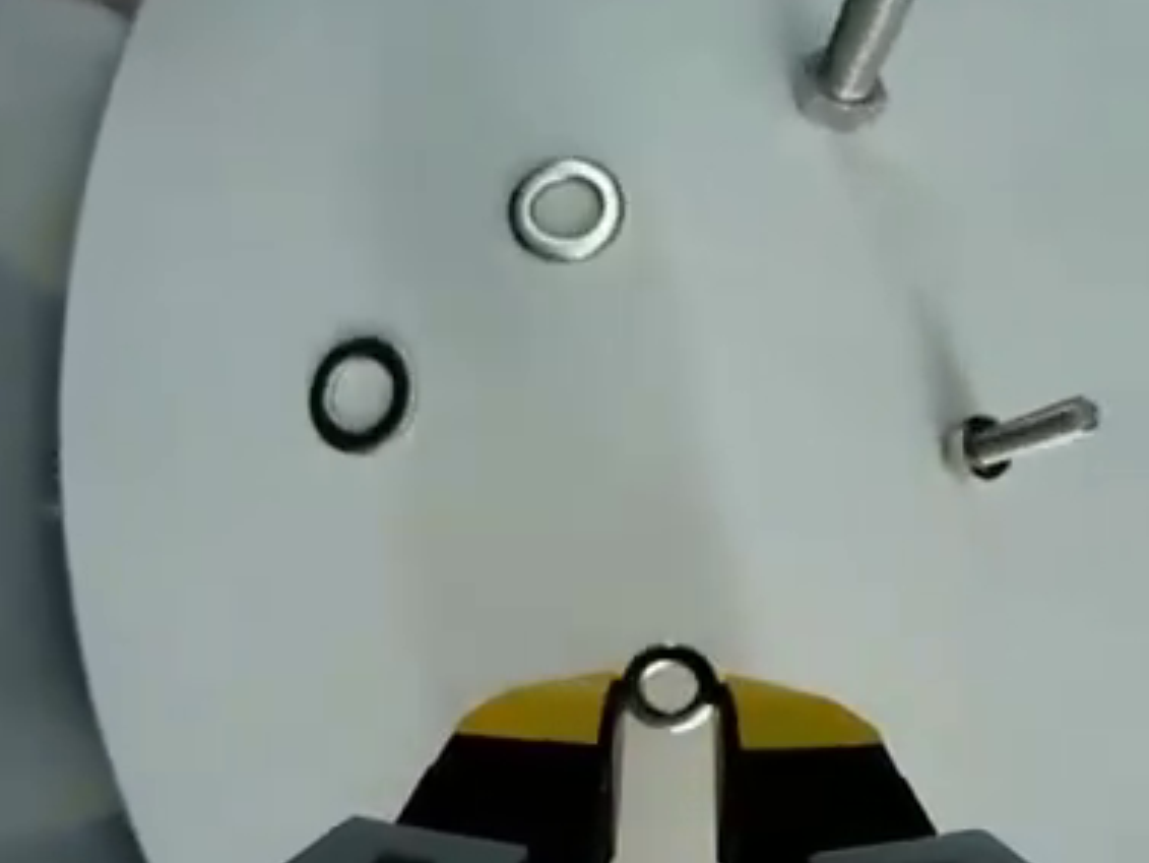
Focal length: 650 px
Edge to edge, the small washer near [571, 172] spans 3.4 cm.
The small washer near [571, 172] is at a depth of 19.1 cm.
